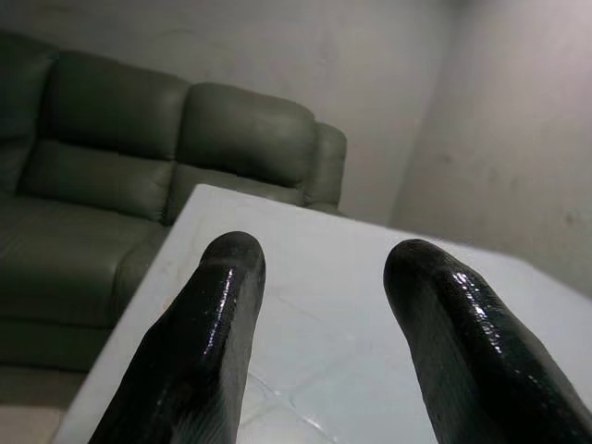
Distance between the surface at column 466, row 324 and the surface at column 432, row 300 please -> 0.012 metres.
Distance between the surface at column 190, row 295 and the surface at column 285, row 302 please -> 0.346 metres.
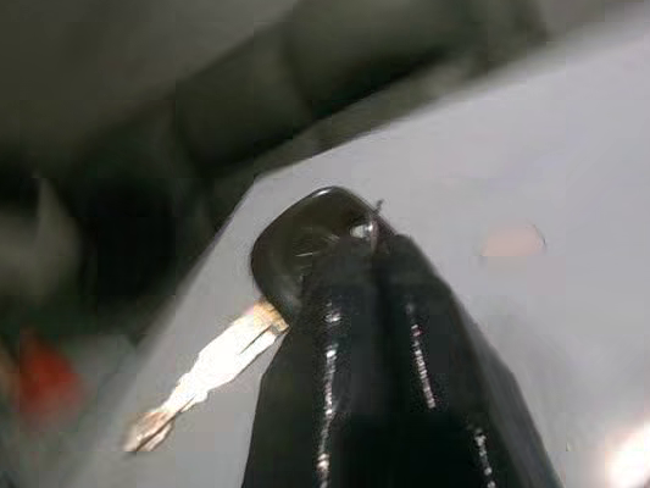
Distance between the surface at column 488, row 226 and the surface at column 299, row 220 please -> 0.305 metres.
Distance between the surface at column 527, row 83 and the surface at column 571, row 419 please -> 0.751 metres.
